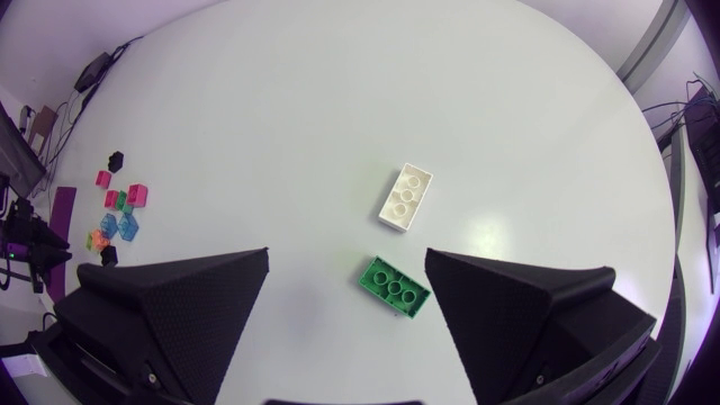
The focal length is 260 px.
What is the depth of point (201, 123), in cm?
34.2
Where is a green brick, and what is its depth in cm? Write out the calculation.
Location: (390, 286)
Edges: (385, 301), (403, 273)
Size in pixels = √((403 - 385)² + (301 - 273)²) = 33 px
Physical size ≈ 3.1 cm
Depth = focal length · physical size / size in pixels = 260 · 3.1 / 33 = 24.4 cm
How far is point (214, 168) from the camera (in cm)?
31.1
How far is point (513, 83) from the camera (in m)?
0.308
